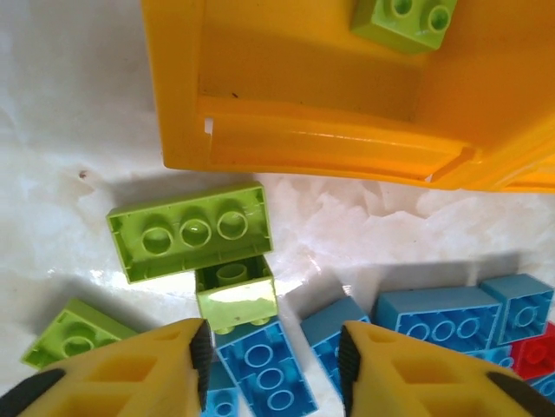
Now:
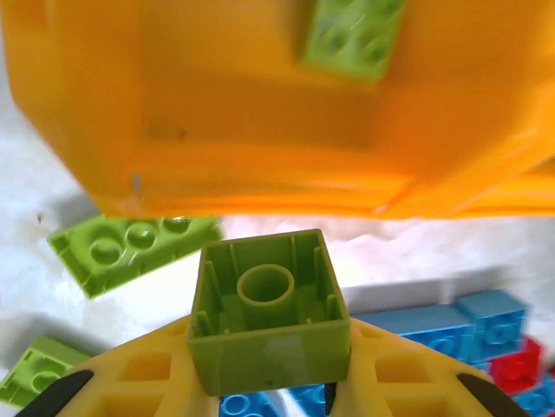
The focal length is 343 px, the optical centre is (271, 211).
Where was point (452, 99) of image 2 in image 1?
[522, 61]
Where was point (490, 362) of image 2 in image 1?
[514, 345]
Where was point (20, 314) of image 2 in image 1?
[53, 276]
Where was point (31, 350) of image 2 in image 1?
[66, 312]
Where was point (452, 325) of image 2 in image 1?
[481, 304]
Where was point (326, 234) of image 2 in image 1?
[364, 210]
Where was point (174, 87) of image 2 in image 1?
[231, 46]
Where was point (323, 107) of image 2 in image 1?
[373, 77]
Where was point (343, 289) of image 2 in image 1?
[375, 266]
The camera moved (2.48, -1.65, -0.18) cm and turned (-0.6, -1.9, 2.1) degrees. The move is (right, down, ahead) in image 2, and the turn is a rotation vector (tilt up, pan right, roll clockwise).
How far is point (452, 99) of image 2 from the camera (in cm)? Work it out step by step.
In image 1: (522, 61)
Lens distortion: small
Without the rotation = (522, 61) rotated by (0.6, 1.9, -2.1) degrees = (535, 43)
Parallax in x = 535 - 452 = 83 px
Pixels from centre = 535 - 271 = 264 px
Depth = (focal length * move right - pixels from centre * move ahead) / parallax = (343 * 2.48 - 264 * (-0.18)) / 83 = (850.64 - (-47.52)) / 83 = 898.16 / 83 = 10.8 cm
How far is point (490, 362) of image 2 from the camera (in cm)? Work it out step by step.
In image 1: (514, 345)
Lens distortion: small
Without the rotation = (514, 345) rotated by (0.6, 1.9, -2.1) degrees = (535, 335)
Parallax in x = 535 - 490 = 45 px
Pixels from centre = 535 - 271 = 264 px
Depth = (focal length * move right - pixels from centre * move ahead) / parallax = (343 * 2.48 - 264 * (-0.18)) / 45 = (850.64 - (-47.52)) / 45 = 898.16 / 45 = 20.0 cm
